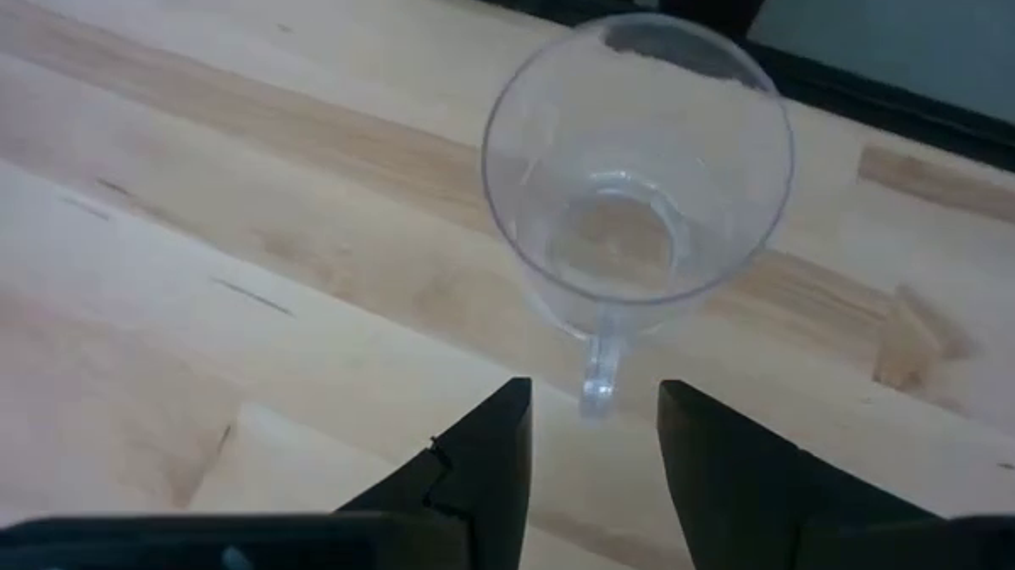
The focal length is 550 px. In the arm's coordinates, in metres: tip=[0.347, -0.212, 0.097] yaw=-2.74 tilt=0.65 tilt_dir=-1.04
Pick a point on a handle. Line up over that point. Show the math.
Handle: pixel (597, 377)
Spot straight below the gripper: (601, 433)
Offset right in the picture ≈ -0.001 m
Offset up in the picture ≈ 0.020 m
Picture right, in the arm's axes = (cos(yaw), sin(yaw)) = (cos(-2.74), sin(-2.74)) = (-0.920, -0.391)
Picture up, in the arm's axes = (-sin(yaw), cos(yaw)) = (0.391, -0.920)
Move = offset right · picture right + offset up · picture up = -0.001 · (-0.920, -0.391) + 0.020 · (0.391, -0.920) = (0.009, -0.018) m
Goal = tip + move = (0.347, -0.212) + (0.009, -0.018) = (0.356, -0.230) m
Distance to move = √(0.009² + (-0.018)²) = 0.02012 m
Already lined up (within 0.02 m)? 0.02012 ≥ 0.02, so no
